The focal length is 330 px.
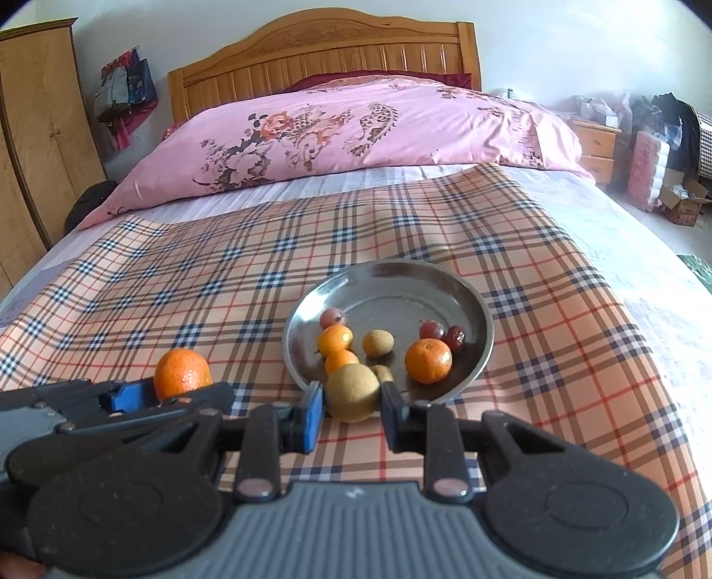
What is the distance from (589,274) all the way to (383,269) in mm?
253

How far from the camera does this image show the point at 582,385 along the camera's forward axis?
23.9 cm

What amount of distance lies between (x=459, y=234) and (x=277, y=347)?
287 millimetres

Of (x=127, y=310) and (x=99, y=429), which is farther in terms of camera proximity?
(x=127, y=310)

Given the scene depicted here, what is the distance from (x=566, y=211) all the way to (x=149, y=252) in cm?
92.2

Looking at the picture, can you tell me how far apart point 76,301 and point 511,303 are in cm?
75.3

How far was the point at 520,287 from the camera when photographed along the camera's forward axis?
13.72 inches

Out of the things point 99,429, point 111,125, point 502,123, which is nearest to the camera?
point 99,429

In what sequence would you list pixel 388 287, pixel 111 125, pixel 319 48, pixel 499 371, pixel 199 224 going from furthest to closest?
pixel 111 125, pixel 319 48, pixel 199 224, pixel 388 287, pixel 499 371

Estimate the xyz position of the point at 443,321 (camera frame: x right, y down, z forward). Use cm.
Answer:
(9.6, 0.9, 34.9)

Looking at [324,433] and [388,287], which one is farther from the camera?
[388,287]

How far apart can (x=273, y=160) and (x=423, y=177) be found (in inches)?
15.77

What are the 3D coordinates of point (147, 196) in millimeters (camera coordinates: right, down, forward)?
(-651, -368, 851)

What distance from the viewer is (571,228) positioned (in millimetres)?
512

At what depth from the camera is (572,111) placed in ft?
5.208

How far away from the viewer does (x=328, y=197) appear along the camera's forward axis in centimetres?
65.0

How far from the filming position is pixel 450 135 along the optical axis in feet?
2.674

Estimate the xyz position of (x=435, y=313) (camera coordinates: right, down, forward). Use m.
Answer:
(0.089, 0.000, 0.361)

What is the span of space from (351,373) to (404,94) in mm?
1171

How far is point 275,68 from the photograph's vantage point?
1.567m

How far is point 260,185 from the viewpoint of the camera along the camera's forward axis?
0.863 m

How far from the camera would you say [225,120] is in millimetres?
829
